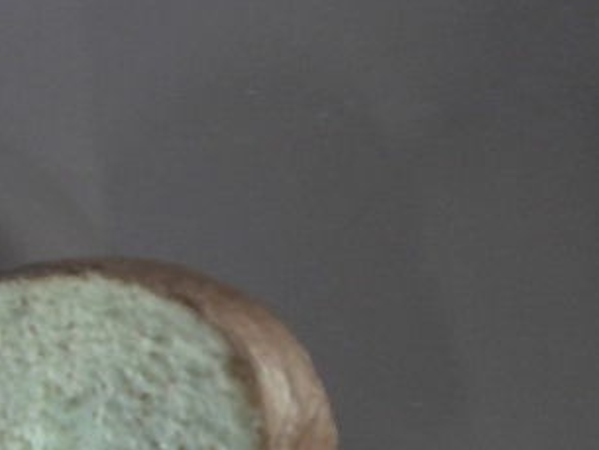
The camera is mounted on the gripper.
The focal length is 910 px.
Is point <411, 356> more distant from the camera than 18 cm? Reply YES or NO.
YES
Please determine how far apart point <350, 54> and point <22, 195> are. (Unit: cm) Tell me briefly.
Estimated: 14.6 cm.
Which is further into the scene, point <22, 142> or point <350, 54>? Answer in a sentence.
Point <22, 142> sits farther back.
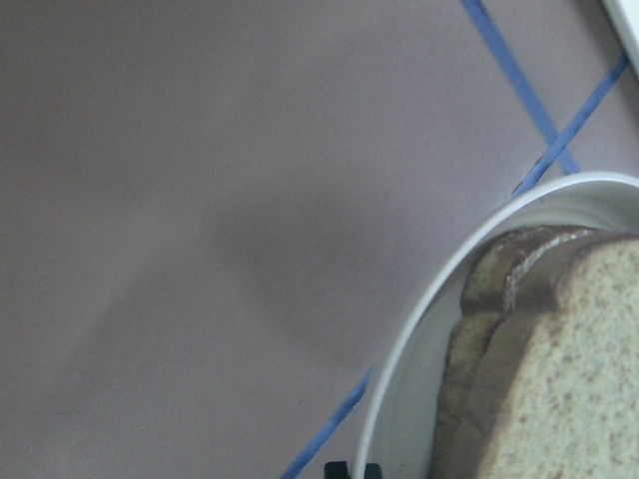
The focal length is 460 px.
Is point <436, 124> more distant from the camera than 40 cm? Reply YES or NO.
NO
Please determine how far apart point <436, 124> and point <110, 161> are. (Unit: cm) Tell me briefly.
Estimated: 16.6 cm.
Which is further into the scene, point <110, 161> or point <271, 186>? Answer in a sentence.
Point <271, 186> sits farther back.
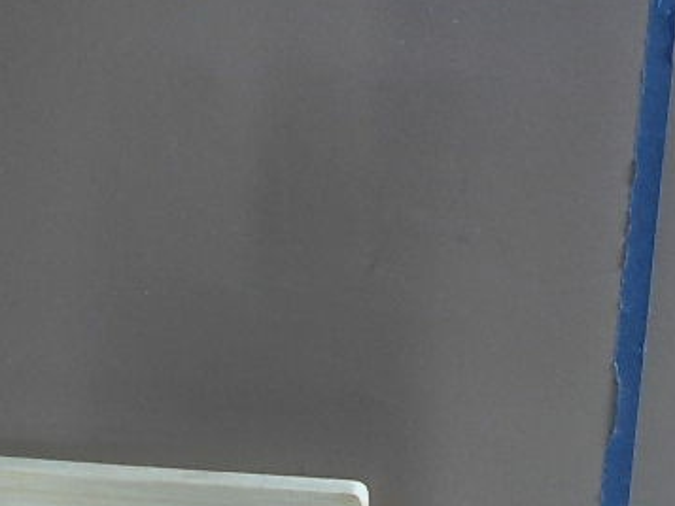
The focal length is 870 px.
Is point <360, 170> more distant from the camera than 50 cm? Reply YES or NO.
NO
Please determine how far apart point <174, 329> and point <396, 57> are. (Unit: cm) Tell me briefly.
Estimated: 12.7 cm.
